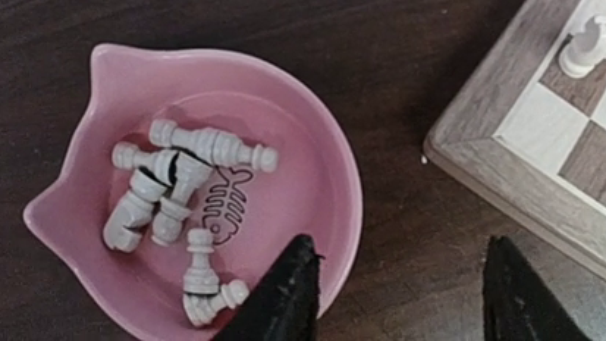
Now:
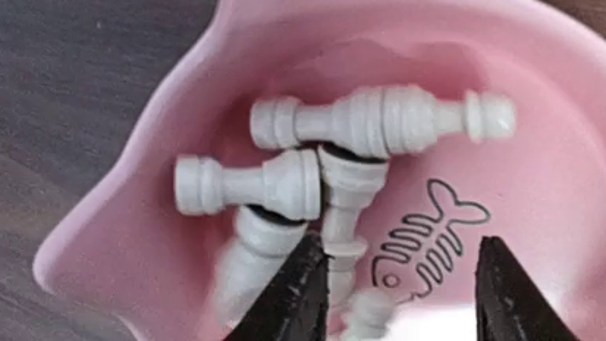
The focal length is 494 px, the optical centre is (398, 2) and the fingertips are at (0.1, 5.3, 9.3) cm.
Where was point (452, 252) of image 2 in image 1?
[241, 201]
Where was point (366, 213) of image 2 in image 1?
[193, 194]
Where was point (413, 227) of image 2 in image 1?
[216, 193]
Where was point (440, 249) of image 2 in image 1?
[234, 201]
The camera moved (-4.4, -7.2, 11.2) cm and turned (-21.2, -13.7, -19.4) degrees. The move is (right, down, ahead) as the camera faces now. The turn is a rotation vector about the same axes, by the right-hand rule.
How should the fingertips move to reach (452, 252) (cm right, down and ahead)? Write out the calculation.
Match in image 1: (241, 201)
Lens distortion: significant, but it mostly cancels in the depth
With the camera's turn undone = (241, 201) rotated by (21.2, 13.7, 19.4) degrees = (347, -31)
Shift in y = -31 - 252 = -283 px
Pixels from centre = -31 - 2 = -33 px
Depth = (focal length × move down - pixels from centre × move ahead) / shift = (494 × (-7.2) - (-33) × 11.2) / (-283) = (-3556.8 - (-369.6)) / (-283) = -3187.2 / (-283) = 11.3 cm
Right of the camera ≈ 1.4 cm
Down from the camera ≈ 6.2 cm
From the fingertips = (right, down, depth) - fingertips = (1.4, 6.2, 11.3) - (0.1, 5.3, 9.3) = (1.3, 0.9, 2.0) cm
If I closed now, would that point be between the fingertips? maybe
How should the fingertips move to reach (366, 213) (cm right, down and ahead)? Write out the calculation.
Match in image 1: (193, 194)
Lens distortion: significant, but it mostly cancels in the depth
With the camera's turn undone = (193, 194) rotated by (21.2, 13.7, 19.4) degrees = (310, -52)
Shift in y = -52 - 213 = -265 px
Pixels from centre = -52 - 2 = -54 px
Depth = (focal length × move down - pixels from centre × move ahead) / shift = (494 × (-7.2) - (-54) × 11.2) / (-265) = (-3556.8 - (-604.8)) / (-265) = -2952 / (-265) = 11.1 cm
Right of the camera ≈ -0.8 cm
Down from the camera ≈ 5.1 cm
From the fingertips = (right, down, depth) - fingertips = (-0.8, 5.1, 11.1) - (0.1, 5.3, 9.3) = (-0.9, -0.2, 1.8) cm
If I closed now, would that point be between the fingertips? no
